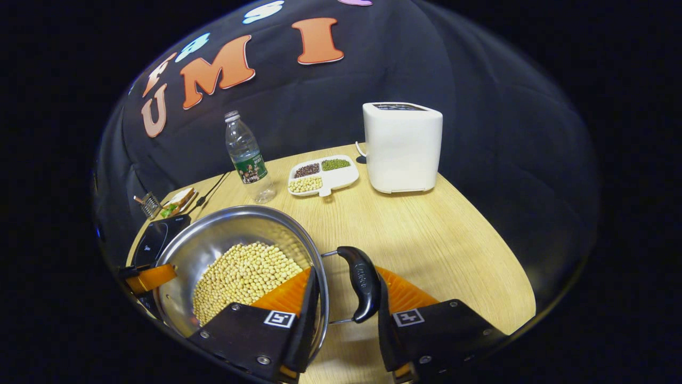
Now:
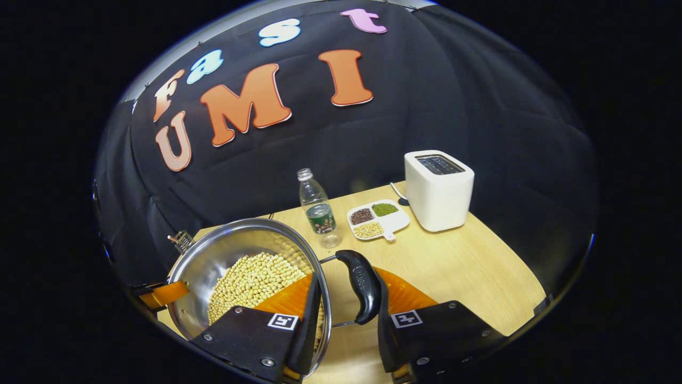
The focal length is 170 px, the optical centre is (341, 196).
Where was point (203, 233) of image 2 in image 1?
[173, 198]
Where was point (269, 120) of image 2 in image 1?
[233, 80]
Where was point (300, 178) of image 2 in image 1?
[226, 119]
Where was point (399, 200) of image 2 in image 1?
[358, 158]
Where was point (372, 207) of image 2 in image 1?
[322, 162]
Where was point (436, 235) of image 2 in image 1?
[391, 199]
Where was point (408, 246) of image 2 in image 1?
[350, 208]
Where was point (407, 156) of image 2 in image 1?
[365, 105]
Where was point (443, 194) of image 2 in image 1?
[393, 134]
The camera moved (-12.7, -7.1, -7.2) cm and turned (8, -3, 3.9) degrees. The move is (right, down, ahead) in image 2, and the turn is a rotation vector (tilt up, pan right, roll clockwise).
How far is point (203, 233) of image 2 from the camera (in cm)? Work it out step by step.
Same point in image 1: (173, 198)
Lens distortion: too large to triangulate
Depth by eye: about 60.0 cm
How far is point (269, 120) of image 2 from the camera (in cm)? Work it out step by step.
Same point in image 1: (233, 80)
Lens distortion: too large to triangulate
Depth by eye: about 53.7 cm
